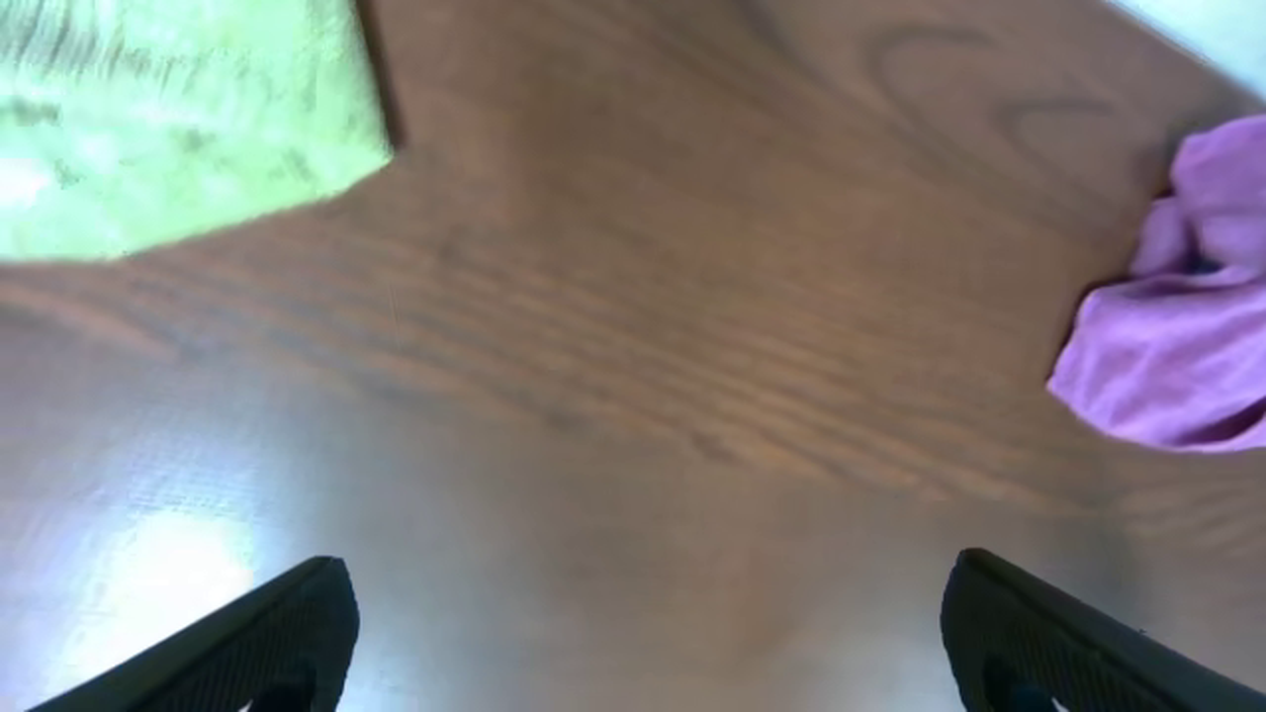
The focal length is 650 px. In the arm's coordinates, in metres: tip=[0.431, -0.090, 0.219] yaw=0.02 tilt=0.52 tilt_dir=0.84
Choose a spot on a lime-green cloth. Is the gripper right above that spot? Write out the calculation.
Lime-green cloth: pixel (190, 117)
Spot straight below the gripper: (461, 390)
Offset right in the picture ≈ -0.099 m
Offset up in the picture ≈ 0.109 m
Picture right, in the arm's axes = (cos(yaw), sin(yaw)) = (cos(0.02), sin(0.02)) = (1.000, 0.020)
Picture up, in the arm's axes = (-sin(yaw), cos(yaw)) = (-0.020, 1.000)
Move = offset right × picture right + offset up × picture up = -0.099 × (1.000, 0.020) + 0.109 × (-0.020, 1.000) = (-0.101, 0.107) m
Goal = tip + move = (0.431, -0.090) + (-0.101, 0.107) = (0.330, 0.017) m
Length of the move = √((-0.101)² + 0.107²) = 0.147 m
Lined up (within 0.02 m)? 0.147 ≥ 0.02, so no
